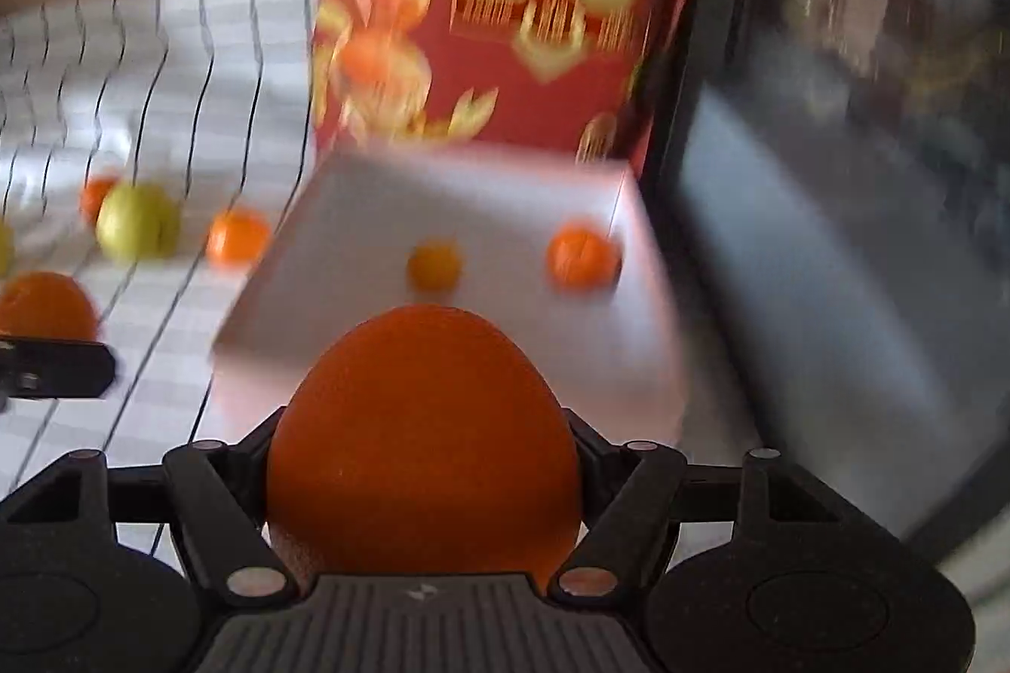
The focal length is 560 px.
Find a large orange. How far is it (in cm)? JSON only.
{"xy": [422, 448], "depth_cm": 9.0}
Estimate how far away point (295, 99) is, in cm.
46.0
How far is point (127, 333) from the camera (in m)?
0.313
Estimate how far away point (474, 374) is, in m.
0.098
